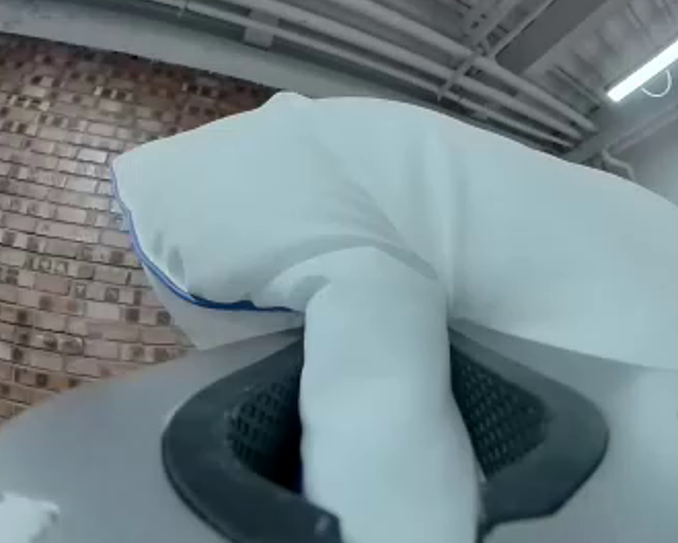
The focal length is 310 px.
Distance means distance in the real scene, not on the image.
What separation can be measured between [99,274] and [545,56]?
2586 mm

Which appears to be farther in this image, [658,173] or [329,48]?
[658,173]

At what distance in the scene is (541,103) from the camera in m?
1.855

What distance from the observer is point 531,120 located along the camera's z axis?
204.4cm

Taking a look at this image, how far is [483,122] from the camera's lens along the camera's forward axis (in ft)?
6.938

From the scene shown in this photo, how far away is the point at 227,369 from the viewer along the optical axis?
84 mm

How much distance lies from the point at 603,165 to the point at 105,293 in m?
3.775

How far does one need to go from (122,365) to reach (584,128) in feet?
11.716

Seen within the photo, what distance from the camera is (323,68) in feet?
4.984

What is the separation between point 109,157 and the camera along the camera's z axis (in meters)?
0.988

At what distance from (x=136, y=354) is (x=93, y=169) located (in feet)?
2.172

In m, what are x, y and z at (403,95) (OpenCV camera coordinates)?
(0.418, -1.143, 1.772)

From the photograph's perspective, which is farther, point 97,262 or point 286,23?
point 286,23

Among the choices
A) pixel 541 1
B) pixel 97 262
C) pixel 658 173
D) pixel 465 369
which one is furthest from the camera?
pixel 658 173

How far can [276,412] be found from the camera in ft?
0.284

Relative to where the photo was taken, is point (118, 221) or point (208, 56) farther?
point (208, 56)

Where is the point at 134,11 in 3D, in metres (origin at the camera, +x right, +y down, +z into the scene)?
(-1.094, -1.202, 1.060)

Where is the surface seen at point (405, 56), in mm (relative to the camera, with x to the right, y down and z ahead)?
(333, -1091, 1302)

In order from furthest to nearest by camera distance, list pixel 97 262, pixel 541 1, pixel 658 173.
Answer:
pixel 658 173 > pixel 541 1 > pixel 97 262

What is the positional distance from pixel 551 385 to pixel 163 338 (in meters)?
1.138

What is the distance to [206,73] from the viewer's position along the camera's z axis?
1206 millimetres

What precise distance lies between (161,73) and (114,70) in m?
0.211

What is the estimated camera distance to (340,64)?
1.589 meters
